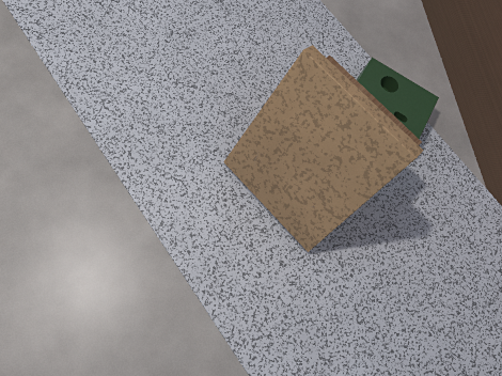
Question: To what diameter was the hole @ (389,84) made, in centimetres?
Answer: 1.7

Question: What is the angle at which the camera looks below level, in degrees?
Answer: 67

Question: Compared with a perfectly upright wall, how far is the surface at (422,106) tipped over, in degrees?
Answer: 90

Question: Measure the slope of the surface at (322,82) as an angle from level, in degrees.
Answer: 69

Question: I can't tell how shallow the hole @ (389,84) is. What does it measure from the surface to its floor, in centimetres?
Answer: 1.7

